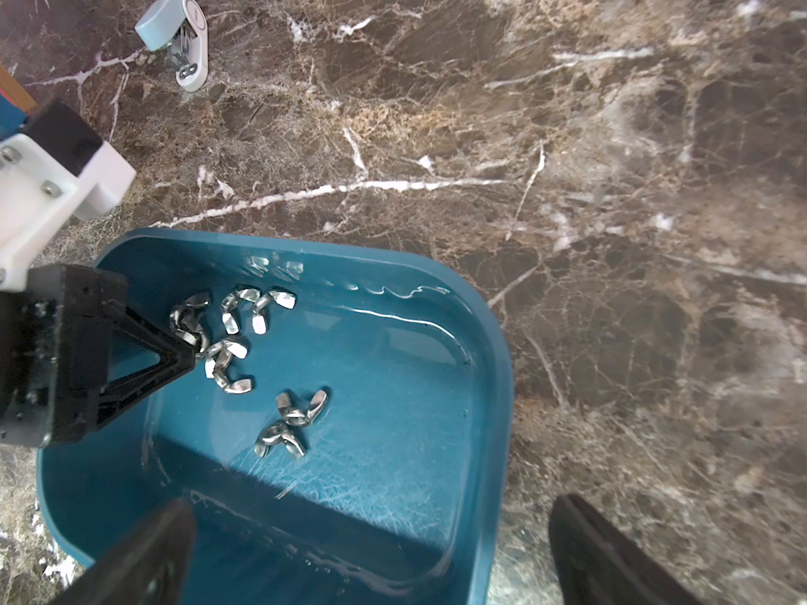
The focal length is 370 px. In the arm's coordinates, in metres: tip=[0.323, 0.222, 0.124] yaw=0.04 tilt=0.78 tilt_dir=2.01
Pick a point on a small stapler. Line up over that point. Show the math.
Small stapler: pixel (177, 41)
Going straight down, the gripper lands at: (440, 464)
Error right in the picture ≈ -0.189 m
Error up in the picture ≈ 0.287 m
Picture right, in the arm's axes = (cos(yaw), sin(yaw)) = (cos(0.04), sin(0.04)) = (0.999, 0.040)
Picture up, in the arm's axes = (-sin(yaw), cos(yaw)) = (-0.040, 0.999)
Move = error right × picture right + error up × picture up = -0.189 × (0.999, 0.040) + 0.287 × (-0.040, 0.999) = (-0.200, 0.279) m
New position = tip + move = (0.323, 0.222) + (-0.200, 0.279) = (0.123, 0.501) m
Length of the move = √((-0.200)² + 0.279²) = 0.343 m
Lined up to begin with (within 0.02 m)? 0.343 ≥ 0.02, so no
